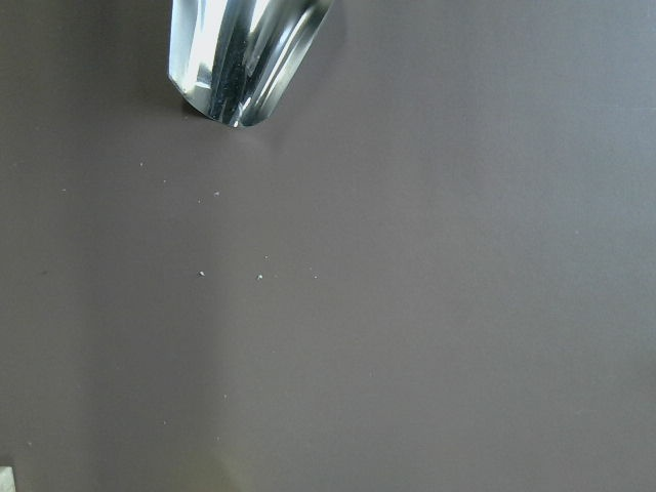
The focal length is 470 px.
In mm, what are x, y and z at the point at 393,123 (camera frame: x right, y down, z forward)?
(43, -82, 321)

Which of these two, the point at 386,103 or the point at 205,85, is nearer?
the point at 205,85

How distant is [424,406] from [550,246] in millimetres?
143

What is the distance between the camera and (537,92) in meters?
0.322

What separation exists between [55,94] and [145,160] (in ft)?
0.235

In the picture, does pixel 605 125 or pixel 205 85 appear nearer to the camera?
pixel 205 85

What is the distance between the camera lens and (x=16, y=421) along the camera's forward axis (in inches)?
12.96

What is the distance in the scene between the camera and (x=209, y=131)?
317 mm

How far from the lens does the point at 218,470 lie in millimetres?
336

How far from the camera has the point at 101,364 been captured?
12.91 inches

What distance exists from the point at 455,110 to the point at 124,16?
0.747 ft

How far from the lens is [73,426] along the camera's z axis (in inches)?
13.02

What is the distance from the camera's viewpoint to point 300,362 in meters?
0.332

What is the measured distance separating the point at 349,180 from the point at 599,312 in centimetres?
20.0

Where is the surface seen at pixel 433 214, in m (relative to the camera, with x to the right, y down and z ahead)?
(0.072, -0.021, 0.327)

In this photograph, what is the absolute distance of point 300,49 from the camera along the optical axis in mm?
290

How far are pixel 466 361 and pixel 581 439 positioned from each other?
10.4cm

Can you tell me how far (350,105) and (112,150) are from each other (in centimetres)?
16.2

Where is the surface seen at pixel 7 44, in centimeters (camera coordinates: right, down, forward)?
(-21.1, -13.1, 30.9)

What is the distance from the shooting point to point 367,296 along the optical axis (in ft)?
1.082

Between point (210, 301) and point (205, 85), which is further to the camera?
point (210, 301)
